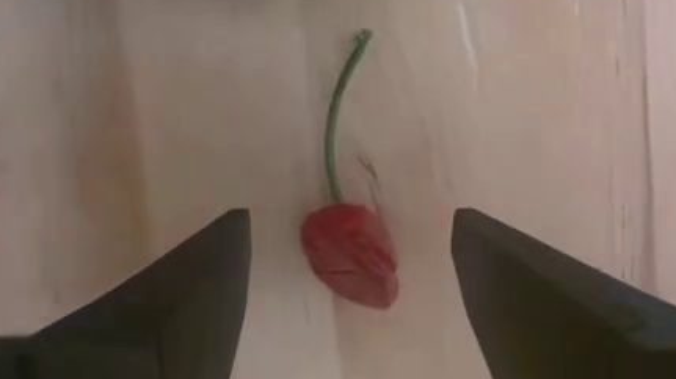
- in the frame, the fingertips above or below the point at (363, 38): below
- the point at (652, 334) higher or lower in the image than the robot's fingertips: lower
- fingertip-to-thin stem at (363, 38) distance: 4.7 centimetres
